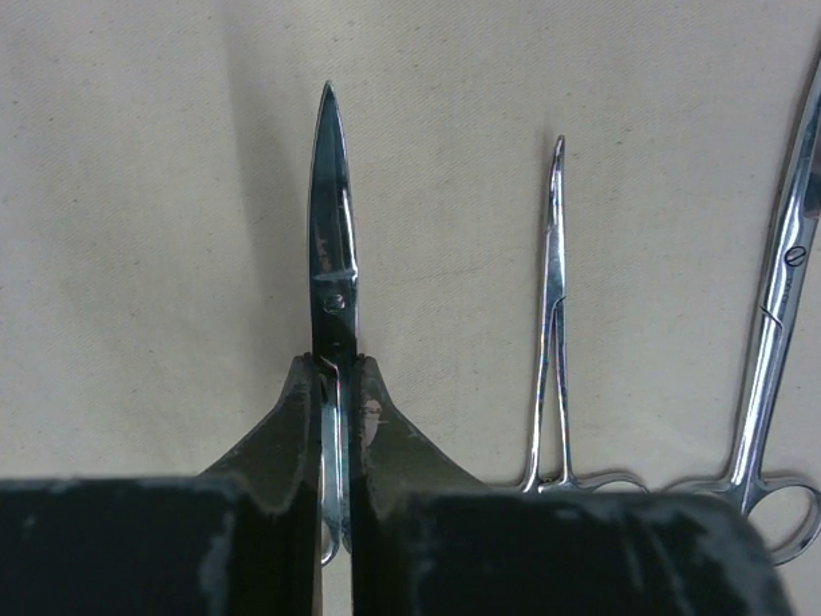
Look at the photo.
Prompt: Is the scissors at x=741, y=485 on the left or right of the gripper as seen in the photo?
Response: Right.

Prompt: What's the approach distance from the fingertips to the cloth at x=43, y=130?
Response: Around 1.2 inches.

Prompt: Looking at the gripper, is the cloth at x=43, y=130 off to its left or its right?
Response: Left.

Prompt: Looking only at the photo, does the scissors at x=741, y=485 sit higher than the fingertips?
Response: No.

